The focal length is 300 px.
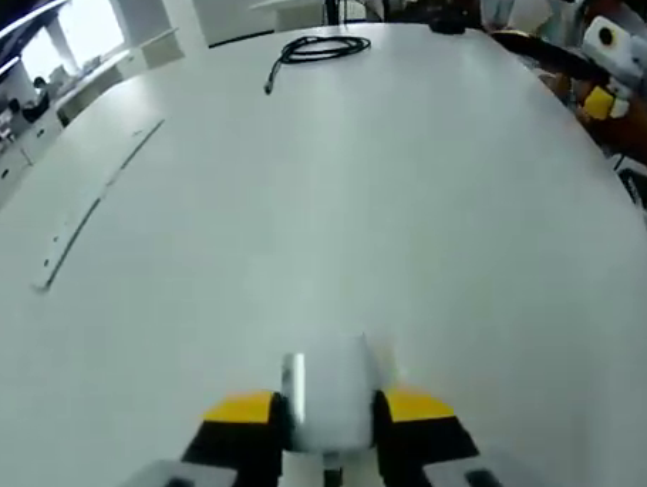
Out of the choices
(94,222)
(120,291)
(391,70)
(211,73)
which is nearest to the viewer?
(120,291)

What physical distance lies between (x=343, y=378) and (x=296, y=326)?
0.207 ft

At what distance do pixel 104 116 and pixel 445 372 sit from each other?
0.775 m

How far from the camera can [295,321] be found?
0.522ft

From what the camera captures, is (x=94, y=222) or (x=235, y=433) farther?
(x=94, y=222)

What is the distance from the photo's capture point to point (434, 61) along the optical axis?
0.359 metres

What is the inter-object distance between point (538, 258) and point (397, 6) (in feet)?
6.617

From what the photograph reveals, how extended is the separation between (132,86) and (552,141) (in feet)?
2.986

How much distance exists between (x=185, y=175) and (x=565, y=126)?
0.413 metres

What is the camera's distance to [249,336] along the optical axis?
0.514 ft

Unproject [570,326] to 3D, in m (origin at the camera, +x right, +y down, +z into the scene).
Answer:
(0.143, 0.047, 0.124)

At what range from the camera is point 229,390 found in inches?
5.47

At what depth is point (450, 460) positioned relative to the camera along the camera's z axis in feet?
0.180

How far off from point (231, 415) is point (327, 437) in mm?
33

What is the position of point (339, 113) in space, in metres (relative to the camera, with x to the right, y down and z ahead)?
(0.016, -0.132, 0.285)

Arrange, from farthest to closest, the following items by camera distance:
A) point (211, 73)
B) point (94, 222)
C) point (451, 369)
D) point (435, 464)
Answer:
1. point (211, 73)
2. point (94, 222)
3. point (451, 369)
4. point (435, 464)

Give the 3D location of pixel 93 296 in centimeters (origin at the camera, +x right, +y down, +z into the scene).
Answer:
(-19.2, 4.3, 19.3)

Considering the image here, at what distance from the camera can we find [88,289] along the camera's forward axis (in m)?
0.198

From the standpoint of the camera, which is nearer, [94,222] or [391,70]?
[94,222]

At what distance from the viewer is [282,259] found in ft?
0.608

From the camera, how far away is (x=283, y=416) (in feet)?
0.310

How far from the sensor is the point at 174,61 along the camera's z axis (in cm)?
66.7

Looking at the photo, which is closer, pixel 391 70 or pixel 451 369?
pixel 451 369
